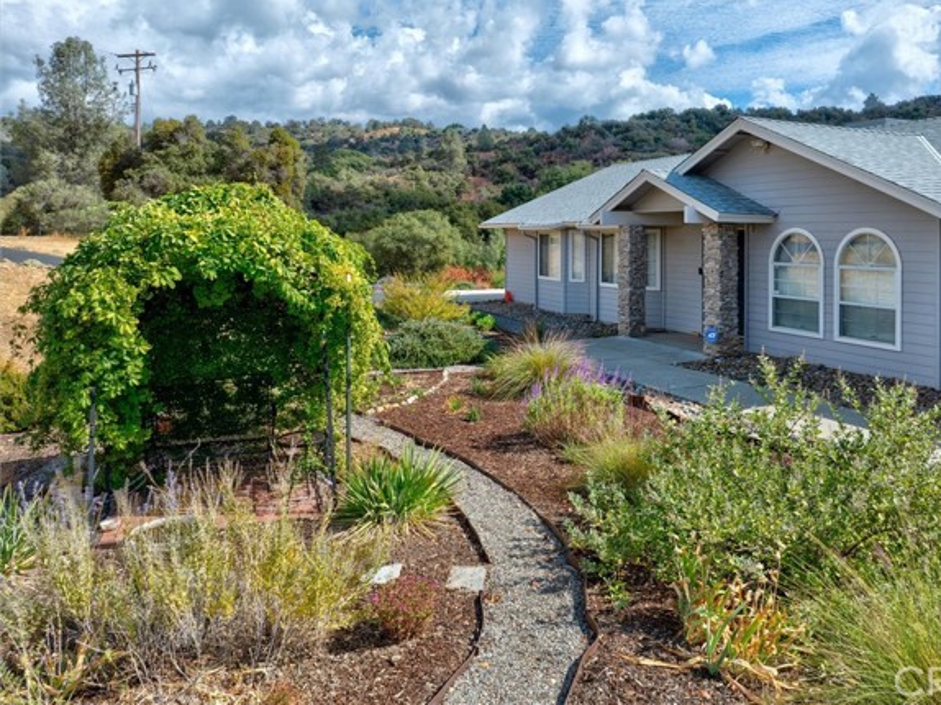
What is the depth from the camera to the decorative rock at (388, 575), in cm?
507.4
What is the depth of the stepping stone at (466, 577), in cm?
510.2
